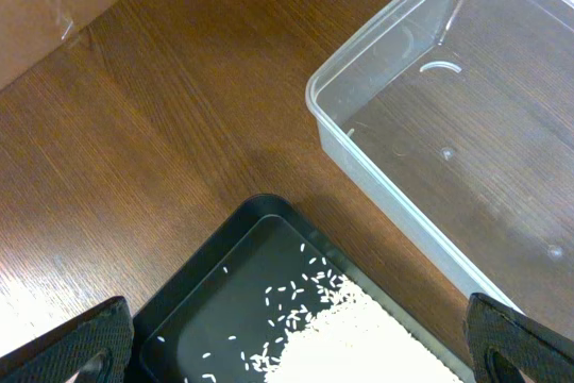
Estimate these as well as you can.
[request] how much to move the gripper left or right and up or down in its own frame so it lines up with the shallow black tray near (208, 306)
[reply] Left: 7.7 centimetres / down: 14.2 centimetres.
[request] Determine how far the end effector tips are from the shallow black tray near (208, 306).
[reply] 21.7 centimetres.
